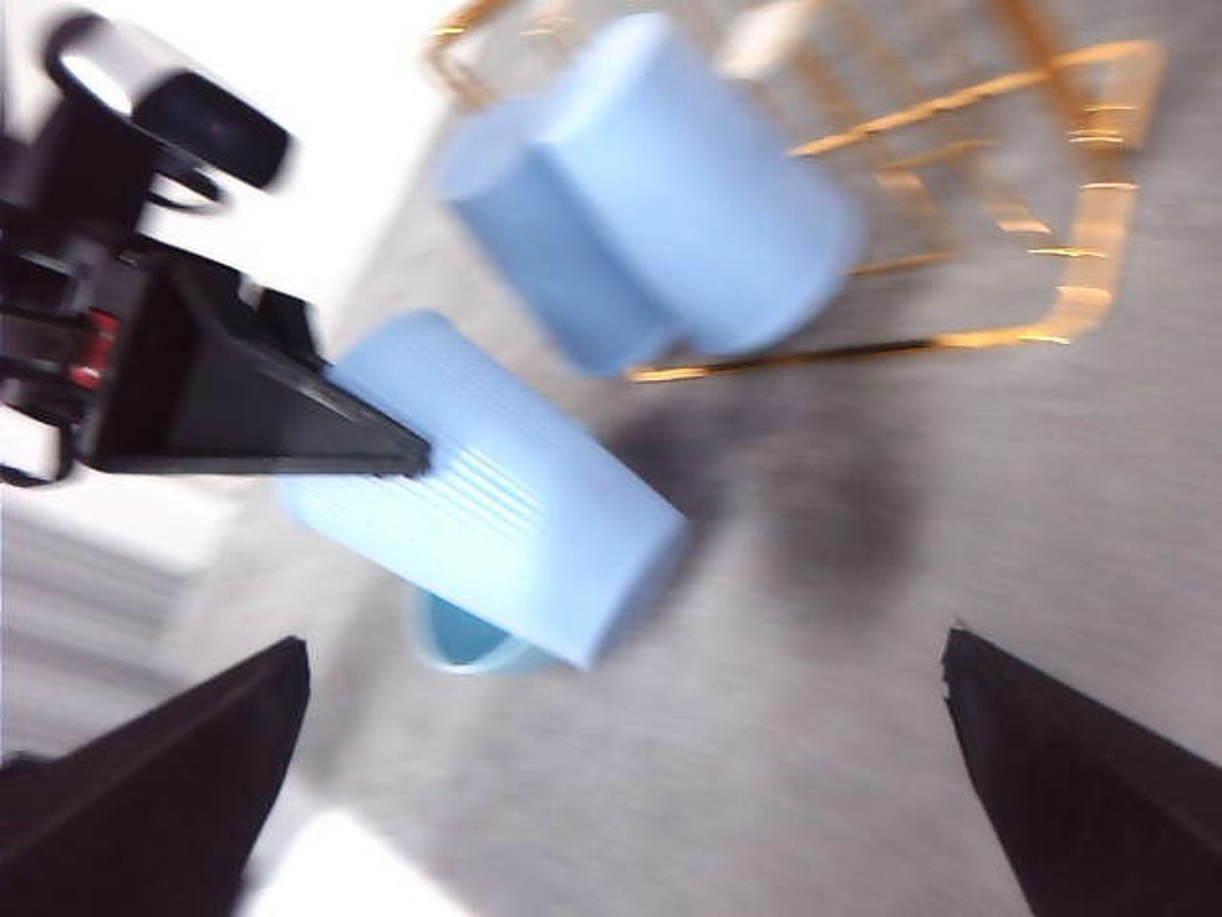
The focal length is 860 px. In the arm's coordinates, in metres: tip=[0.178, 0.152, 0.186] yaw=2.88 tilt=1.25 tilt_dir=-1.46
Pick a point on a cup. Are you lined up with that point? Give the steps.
Cup: pixel (497, 516)
Where the gripper would land, going straight down: (1122, 890)
Gap right in the image ≈ -0.086 m
Gap up in the image ≈ 0.088 m
Image right, in the arm's axes = (cos(yaw), sin(yaw)) = (cos(2.88), sin(2.88)) = (-0.966, 0.259)
Image up, in the arm's axes = (-sin(yaw), cos(yaw)) = (-0.259, -0.966)
Move = gap right × image right + gap up × image up = -0.086 × (-0.966, 0.259) + 0.088 × (-0.259, -0.966) = (0.060, -0.107) m
New position = tip + move = (0.178, 0.152) + (0.060, -0.107) = (0.238, 0.045) m
Distance to move = √(0.060² + (-0.107)²) = 0.123 m
Lined up (within 0.02 m)? 0.123 ≥ 0.02, so no
